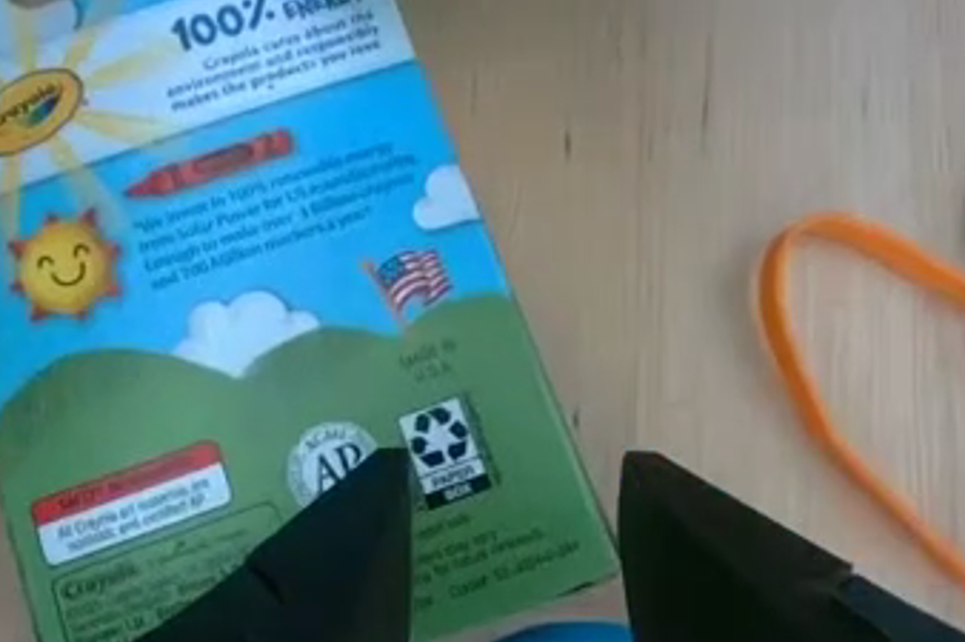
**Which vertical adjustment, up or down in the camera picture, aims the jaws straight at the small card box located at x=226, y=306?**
up

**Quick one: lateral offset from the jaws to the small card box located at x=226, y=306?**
left 3.6 centimetres

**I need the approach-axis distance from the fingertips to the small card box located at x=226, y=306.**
1.8 centimetres

